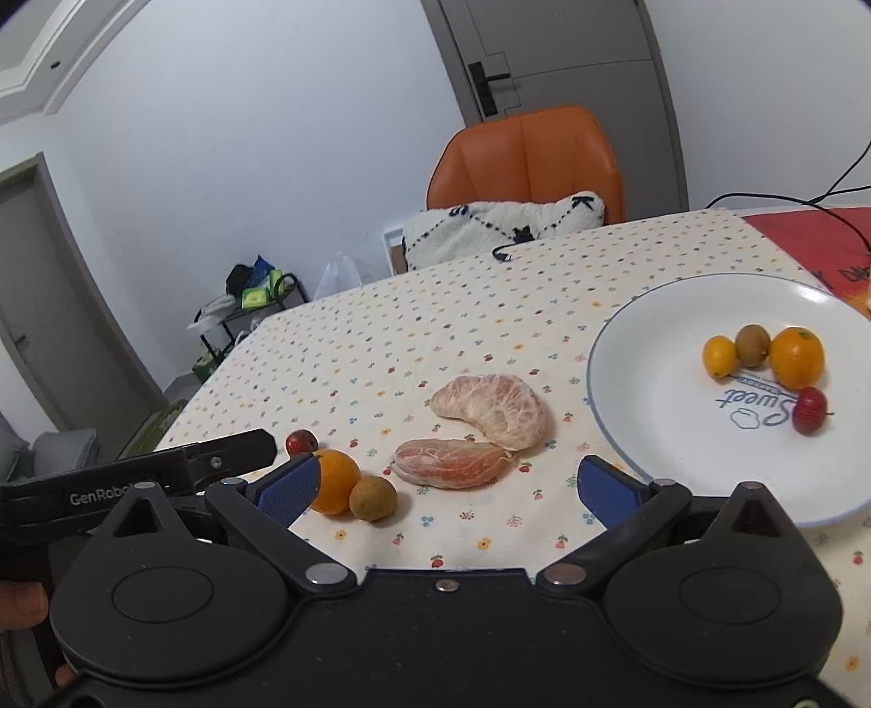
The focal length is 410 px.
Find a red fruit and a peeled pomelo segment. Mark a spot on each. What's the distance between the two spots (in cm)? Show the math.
Red fruit: pixel (300, 441), depth ≈ 28.1 cm
Peeled pomelo segment: pixel (430, 463), depth ≈ 22.4 cm
Difference across the image ≈ 9.8 cm
Depth difference = 28.1 − 22.4 = 5.7 cm
Total distance = √(difference across the image² + depth difference²) = √(9.8² + 5.7²) = 11.3 cm
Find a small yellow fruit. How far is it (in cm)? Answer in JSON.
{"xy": [718, 355], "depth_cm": 20.9}
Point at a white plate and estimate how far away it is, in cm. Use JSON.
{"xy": [679, 423], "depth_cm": 20.4}
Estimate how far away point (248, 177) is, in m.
1.659
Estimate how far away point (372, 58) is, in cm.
132.7
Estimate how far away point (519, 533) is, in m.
0.191
